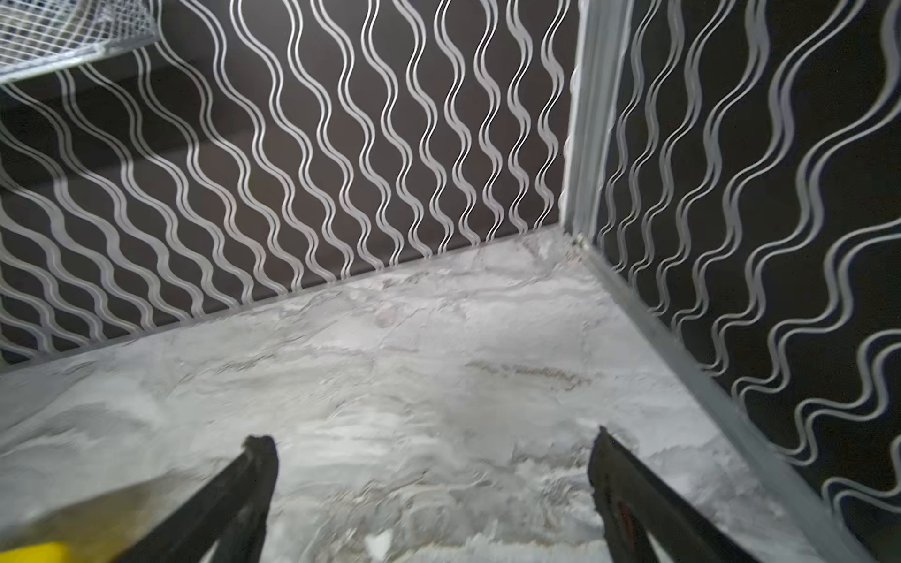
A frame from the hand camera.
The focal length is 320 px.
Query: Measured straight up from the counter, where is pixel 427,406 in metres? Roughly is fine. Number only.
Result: 0.00
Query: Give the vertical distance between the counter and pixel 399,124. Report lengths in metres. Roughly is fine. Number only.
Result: 0.18
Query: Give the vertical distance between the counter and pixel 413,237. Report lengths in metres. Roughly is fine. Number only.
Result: 0.03
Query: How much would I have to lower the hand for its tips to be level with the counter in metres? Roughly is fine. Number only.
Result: 0.20
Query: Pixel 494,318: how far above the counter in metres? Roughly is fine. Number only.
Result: 0.00
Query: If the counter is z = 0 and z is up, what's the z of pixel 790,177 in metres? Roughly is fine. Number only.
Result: 0.16
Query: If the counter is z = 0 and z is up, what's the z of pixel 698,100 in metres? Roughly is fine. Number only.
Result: 0.19
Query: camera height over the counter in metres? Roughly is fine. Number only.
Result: 0.30
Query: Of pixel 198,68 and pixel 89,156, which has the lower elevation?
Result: pixel 89,156
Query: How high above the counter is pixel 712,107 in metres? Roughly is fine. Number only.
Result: 0.18
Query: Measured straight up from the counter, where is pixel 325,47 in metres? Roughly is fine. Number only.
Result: 0.27
